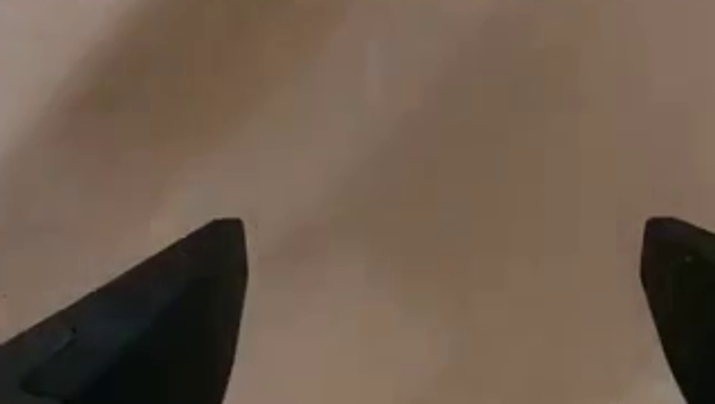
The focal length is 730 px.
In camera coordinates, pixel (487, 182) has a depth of 138 mm.
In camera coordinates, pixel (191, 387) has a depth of 88 mm.
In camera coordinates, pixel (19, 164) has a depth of 119 mm.
